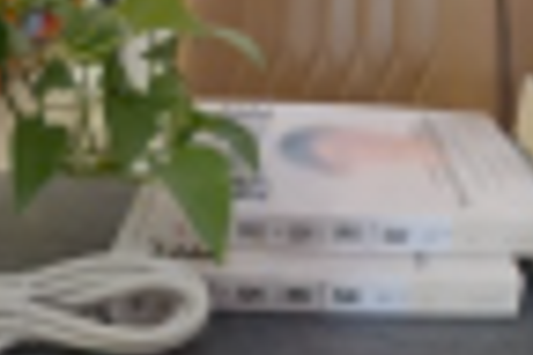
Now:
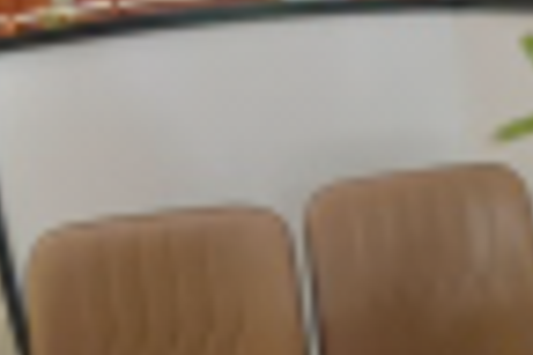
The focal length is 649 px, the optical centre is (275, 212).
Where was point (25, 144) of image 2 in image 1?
out of view
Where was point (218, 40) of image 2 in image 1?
out of view
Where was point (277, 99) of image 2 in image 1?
out of view
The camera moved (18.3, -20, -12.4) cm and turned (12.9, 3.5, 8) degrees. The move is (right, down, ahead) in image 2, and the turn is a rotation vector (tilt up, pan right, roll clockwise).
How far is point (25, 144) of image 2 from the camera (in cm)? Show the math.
Same point in image 1: out of view, so can't triangulate
Depth ≈ 144.4 cm
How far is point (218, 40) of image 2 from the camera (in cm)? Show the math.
Same point in image 1: out of view, so can't triangulate
Depth ≈ 143.1 cm
